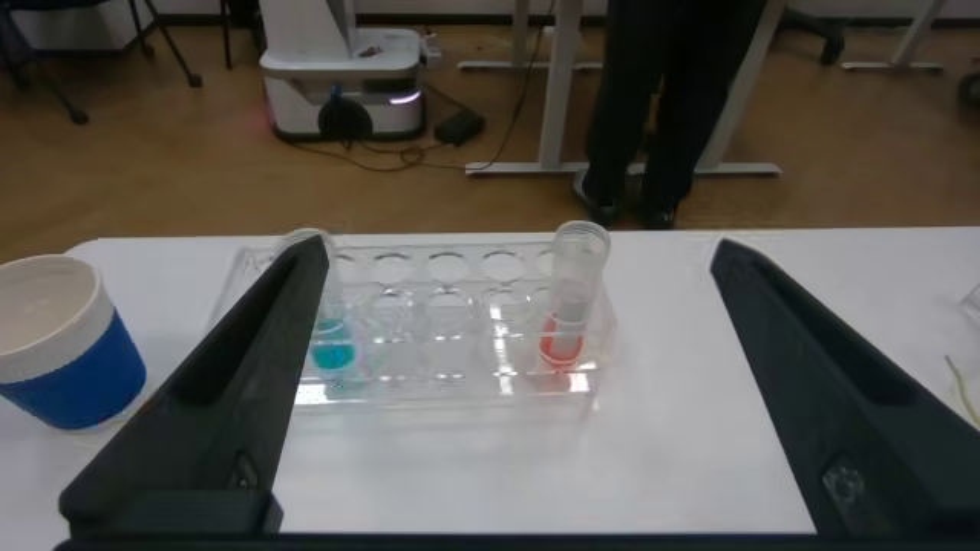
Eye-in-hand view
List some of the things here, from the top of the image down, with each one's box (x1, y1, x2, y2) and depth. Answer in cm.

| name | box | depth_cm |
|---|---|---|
| white mobile robot | [260, 0, 426, 141] | 175.7 |
| black chair | [778, 8, 845, 66] | 257.2 |
| black power adapter | [435, 109, 485, 145] | 195.1 |
| tube with red liquid | [541, 222, 611, 369] | 27.1 |
| tube with blue liquid | [277, 228, 355, 377] | 30.4 |
| blue and white cup | [0, 256, 145, 430] | 26.2 |

